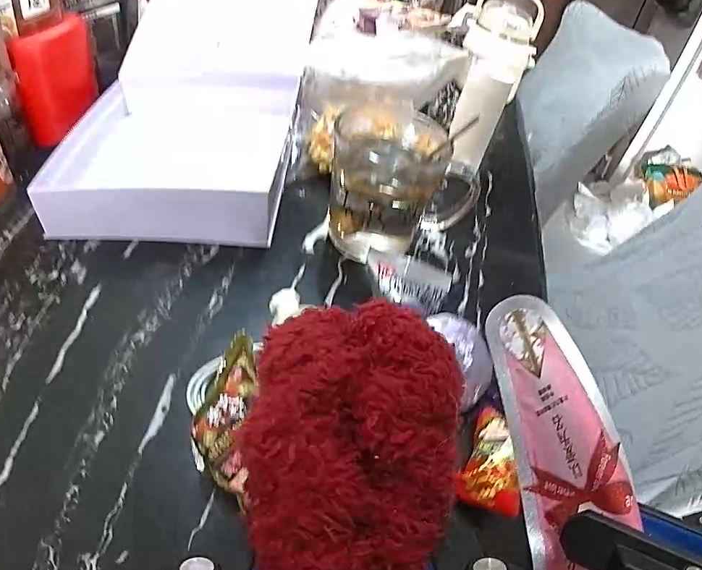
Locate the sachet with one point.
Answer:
[556, 430]

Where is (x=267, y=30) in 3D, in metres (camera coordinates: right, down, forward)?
(-0.095, -0.314, 0.468)

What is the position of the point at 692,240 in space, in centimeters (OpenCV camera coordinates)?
(44.4, -8.3, 45.5)

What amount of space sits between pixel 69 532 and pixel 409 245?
0.340 metres

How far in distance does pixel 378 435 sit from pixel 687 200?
634mm

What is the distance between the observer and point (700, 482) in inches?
12.06

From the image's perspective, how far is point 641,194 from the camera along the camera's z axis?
156.2cm

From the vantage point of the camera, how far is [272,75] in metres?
0.460

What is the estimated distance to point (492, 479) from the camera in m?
0.237

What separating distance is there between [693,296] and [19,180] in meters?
0.800

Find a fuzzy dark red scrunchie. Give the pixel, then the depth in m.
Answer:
(350, 481), 0.074 m

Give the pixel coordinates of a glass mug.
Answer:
(383,177)

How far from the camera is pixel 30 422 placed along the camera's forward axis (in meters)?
0.242

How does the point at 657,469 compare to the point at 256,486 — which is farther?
the point at 657,469

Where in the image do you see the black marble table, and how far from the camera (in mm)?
(51, 343), 282 mm

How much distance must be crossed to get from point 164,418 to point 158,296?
0.338ft

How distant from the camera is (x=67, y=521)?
20.6cm

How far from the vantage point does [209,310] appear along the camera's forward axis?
32.0 centimetres

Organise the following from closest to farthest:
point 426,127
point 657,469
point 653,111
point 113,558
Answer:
point 113,558 → point 426,127 → point 657,469 → point 653,111

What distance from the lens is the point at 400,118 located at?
0.330m

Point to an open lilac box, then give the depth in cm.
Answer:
[192, 125], 47.2 cm

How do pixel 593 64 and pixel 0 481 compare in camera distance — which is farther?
pixel 593 64
